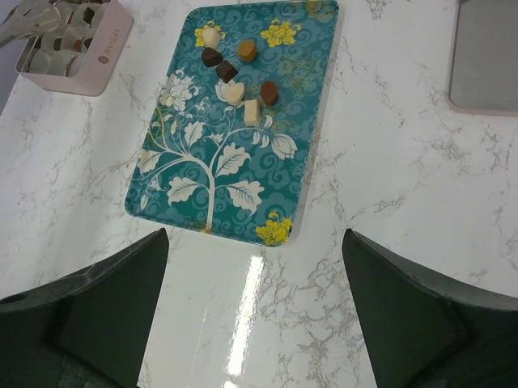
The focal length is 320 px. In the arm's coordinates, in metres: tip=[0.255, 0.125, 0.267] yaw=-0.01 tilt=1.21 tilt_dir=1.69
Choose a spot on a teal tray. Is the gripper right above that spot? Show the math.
Teal tray: at (186, 194)
Going straight down, the gripper lands at: (324, 274)
Error right in the image ≈ -0.190 m
Error up in the image ≈ 0.121 m
Image right, in the arm's axes = (cos(yaw), sin(yaw)) = (cos(-0.01), sin(-0.01)) = (1.000, -0.010)
Image up, in the arm's axes = (-sin(yaw), cos(yaw)) = (0.010, 1.000)
Move = error right × image right + error up × image up = -0.190 × (1.000, -0.010) + 0.121 × (0.010, 1.000) = (-0.189, 0.123) m
Goal = tip + move = (0.255, 0.125) + (-0.189, 0.123) = (0.066, 0.248) m
Distance to move = √((-0.189)² + 0.123²) = 0.225 m
Lined up (within 0.02 m)? 0.225 ≥ 0.02, so no
